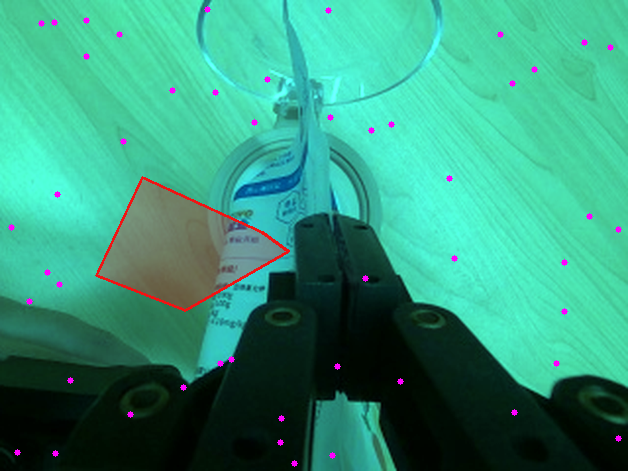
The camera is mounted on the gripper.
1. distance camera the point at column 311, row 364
roughly 64 mm
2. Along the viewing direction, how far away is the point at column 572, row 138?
roughly 318 mm
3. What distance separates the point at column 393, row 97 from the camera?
roughly 299 mm
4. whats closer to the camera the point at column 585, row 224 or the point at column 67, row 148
the point at column 67, row 148
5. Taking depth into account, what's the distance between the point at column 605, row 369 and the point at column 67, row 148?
roughly 401 mm
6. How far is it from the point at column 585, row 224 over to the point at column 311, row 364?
roughly 321 mm
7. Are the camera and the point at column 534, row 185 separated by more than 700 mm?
no
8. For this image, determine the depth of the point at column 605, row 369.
roughly 315 mm
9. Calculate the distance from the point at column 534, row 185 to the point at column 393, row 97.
roughly 120 mm
